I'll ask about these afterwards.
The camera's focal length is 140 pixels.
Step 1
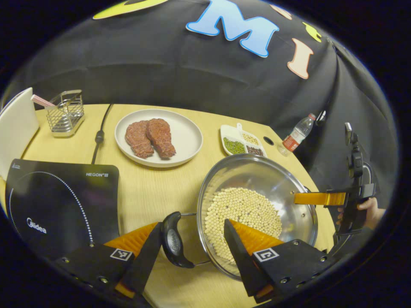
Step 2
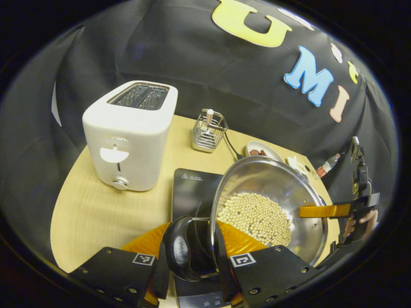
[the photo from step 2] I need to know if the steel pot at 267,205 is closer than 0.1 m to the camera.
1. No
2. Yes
1
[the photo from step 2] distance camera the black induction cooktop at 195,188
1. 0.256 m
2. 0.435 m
1
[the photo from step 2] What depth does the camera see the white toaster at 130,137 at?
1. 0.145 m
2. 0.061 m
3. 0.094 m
1
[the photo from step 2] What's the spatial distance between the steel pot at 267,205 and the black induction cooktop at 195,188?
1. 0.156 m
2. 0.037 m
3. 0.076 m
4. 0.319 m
1
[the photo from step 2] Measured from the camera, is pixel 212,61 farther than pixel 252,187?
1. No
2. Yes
2
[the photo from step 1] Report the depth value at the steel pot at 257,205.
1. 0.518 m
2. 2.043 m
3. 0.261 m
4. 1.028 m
3
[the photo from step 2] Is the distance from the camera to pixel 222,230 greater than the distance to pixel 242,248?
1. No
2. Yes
2
